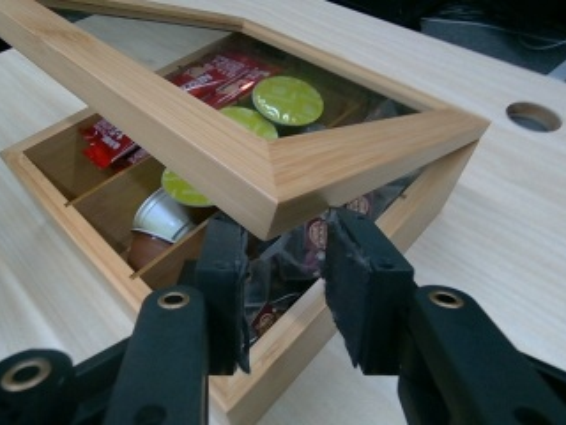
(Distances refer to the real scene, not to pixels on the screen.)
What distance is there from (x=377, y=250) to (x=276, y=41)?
294 mm

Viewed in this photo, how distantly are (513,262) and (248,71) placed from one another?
9.60 inches

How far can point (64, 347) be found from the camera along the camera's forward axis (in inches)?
9.33

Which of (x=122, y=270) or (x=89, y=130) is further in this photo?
(x=89, y=130)

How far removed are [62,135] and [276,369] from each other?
21.6cm

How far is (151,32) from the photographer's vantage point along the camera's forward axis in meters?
0.25

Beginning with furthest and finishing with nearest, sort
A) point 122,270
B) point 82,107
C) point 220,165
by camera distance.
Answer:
point 82,107 > point 122,270 > point 220,165

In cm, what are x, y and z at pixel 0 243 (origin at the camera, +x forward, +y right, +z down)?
(28.5, -22.3, 2.5)

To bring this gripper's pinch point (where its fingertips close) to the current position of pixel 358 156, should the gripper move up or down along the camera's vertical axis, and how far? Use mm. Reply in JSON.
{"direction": "up", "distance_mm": 23}

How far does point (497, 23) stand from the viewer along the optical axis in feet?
6.24

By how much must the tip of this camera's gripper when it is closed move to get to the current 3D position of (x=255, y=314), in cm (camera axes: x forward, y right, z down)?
(10.6, -1.6, 5.1)

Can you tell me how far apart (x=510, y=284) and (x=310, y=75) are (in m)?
0.21

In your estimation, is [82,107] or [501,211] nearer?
[501,211]

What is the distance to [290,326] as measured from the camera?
17.6cm

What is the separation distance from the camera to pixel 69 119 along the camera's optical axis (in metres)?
0.27

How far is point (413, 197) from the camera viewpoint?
22.8 cm

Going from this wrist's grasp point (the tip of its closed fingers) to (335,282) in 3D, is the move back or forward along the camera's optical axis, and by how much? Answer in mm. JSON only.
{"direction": "back", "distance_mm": 24}

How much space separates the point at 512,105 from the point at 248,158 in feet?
1.39

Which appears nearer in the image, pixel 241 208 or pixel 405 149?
pixel 241 208

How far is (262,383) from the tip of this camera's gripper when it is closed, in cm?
9.0

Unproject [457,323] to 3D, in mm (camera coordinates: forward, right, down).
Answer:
(64, 28, 18)

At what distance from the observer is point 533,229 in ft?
1.02

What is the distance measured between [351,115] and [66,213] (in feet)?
0.65

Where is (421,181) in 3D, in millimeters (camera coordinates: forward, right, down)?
(237, 82, -19)

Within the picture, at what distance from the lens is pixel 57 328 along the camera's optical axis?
24.5cm

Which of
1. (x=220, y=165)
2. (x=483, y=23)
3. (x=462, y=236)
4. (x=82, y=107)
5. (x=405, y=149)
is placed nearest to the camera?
(x=220, y=165)

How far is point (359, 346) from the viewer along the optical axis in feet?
0.25
